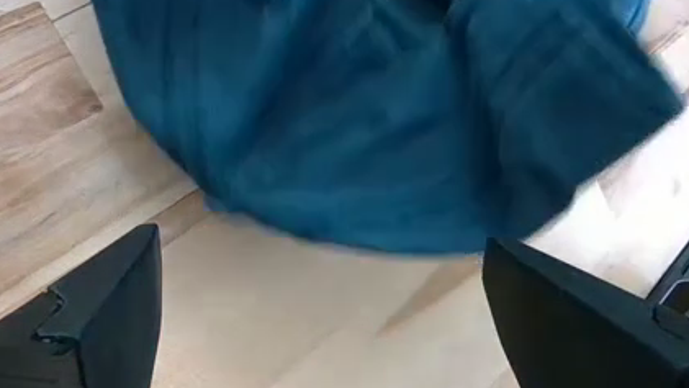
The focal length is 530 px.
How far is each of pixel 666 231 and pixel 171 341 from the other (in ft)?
1.220

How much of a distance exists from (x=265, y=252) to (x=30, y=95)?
11.1cm

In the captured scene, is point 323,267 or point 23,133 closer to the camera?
point 23,133

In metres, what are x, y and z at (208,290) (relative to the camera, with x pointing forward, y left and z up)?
(0.217, 0.056, -0.040)

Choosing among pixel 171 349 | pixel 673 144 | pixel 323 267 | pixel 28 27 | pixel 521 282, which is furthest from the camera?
pixel 673 144

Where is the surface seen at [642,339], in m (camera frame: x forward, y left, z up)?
(0.066, -0.036, -0.017)

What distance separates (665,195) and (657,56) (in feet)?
0.343

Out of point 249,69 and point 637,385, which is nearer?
point 637,385

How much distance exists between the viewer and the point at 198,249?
0.702 feet

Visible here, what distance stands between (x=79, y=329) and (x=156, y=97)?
0.146 m

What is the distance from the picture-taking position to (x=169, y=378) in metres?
0.208

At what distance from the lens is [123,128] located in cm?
19.7

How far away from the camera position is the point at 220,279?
21.9cm

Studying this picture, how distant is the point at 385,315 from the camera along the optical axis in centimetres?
26.7

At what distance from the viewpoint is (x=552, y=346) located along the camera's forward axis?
0.084m

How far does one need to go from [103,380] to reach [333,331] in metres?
0.190

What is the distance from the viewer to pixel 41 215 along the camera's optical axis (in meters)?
0.182

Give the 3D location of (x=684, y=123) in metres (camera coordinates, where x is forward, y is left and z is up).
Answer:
(0.428, -0.267, 0.056)

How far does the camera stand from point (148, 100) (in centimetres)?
19.0

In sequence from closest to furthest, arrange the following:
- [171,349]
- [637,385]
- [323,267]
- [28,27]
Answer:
[637,385], [28,27], [171,349], [323,267]

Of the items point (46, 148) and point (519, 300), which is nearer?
point (519, 300)

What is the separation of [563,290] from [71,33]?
0.185 m

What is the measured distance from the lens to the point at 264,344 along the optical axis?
0.757ft
